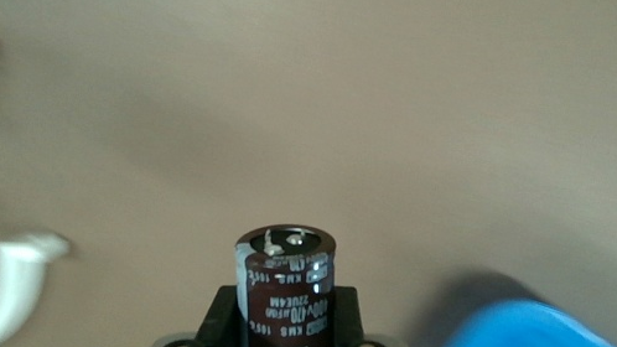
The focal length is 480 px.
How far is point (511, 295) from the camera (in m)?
0.295
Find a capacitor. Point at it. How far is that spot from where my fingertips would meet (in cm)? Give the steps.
Where the fingertips would meet: at (286, 330), depth ≈ 16.4 cm
Capacitor: at (286, 299), depth ≈ 13.7 cm
Forward = object depth − fingertip depth = 13.7 − 16.4 = -2.7 cm
Right of the fingertips ≈ 0.2 cm
Down from the fingertips ≈ -1.9 cm
Total distance = √(forward² + right² + down²) = √((-2.7)² + 0.2² + (-1.9)²) = 3.3 cm
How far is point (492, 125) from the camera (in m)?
0.284
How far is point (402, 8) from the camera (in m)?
0.281
